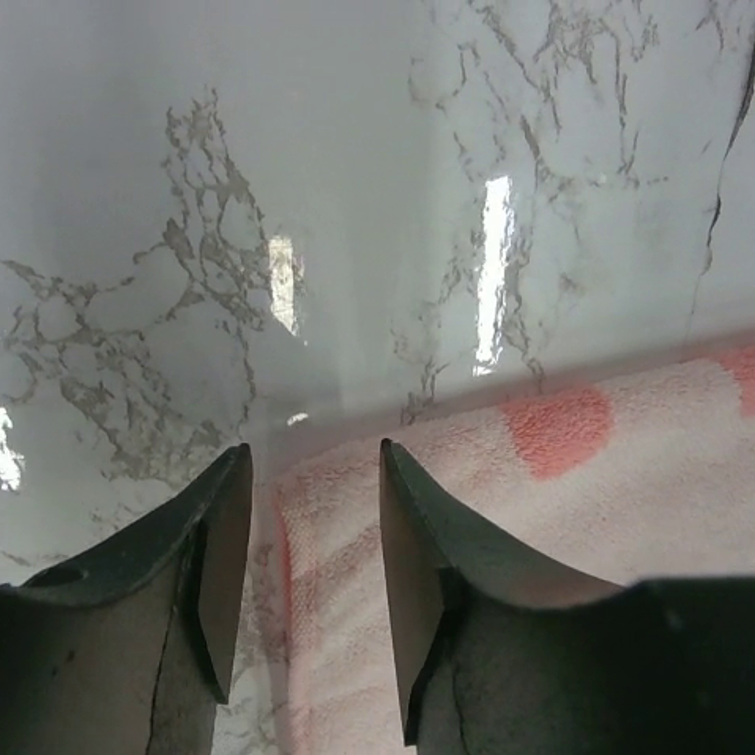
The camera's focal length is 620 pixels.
[INFO] gripper advance to level with the pink towel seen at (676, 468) (cm): 2.8
[INFO] fingertip-to-pink towel lateral offset (cm; positive means right): 12.3
